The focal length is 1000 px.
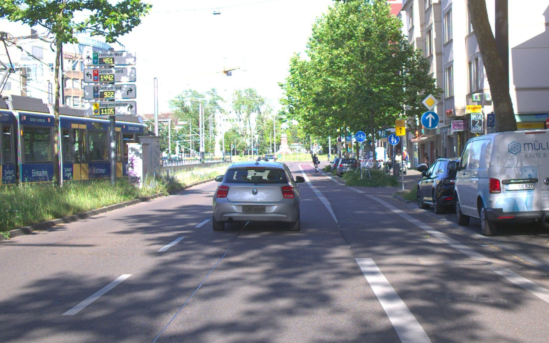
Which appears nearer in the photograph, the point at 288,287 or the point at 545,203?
the point at 288,287

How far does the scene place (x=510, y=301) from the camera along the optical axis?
419 inches

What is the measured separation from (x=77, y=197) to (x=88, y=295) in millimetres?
14428

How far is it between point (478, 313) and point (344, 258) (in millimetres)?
5177

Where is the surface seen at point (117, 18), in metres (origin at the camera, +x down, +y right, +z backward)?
(-4.19, -4.35, -27.62)

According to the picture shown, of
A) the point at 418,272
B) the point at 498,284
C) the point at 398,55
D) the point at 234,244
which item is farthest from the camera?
the point at 398,55

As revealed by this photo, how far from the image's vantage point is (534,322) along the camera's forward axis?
920 centimetres

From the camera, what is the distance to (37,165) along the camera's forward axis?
3307 cm

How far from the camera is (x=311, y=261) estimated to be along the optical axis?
47.4 ft

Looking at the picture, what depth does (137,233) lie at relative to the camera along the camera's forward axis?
19296 mm

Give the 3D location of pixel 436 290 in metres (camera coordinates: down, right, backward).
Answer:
(1.35, 1.85, -11.41)

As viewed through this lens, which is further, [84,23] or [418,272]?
[84,23]

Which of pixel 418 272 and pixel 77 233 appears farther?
pixel 77 233

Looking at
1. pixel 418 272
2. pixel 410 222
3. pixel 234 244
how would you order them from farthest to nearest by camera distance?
1. pixel 410 222
2. pixel 234 244
3. pixel 418 272

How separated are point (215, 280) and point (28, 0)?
1822 centimetres

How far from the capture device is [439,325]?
9076mm

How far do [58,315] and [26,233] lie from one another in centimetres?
962

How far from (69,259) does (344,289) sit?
4.91 meters

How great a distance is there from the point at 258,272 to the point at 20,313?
412 centimetres

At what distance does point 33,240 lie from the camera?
17330 mm

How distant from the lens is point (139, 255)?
1501cm

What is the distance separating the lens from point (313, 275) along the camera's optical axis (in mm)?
12772

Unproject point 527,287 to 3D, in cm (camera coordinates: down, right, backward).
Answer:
(135, 297, -1179)
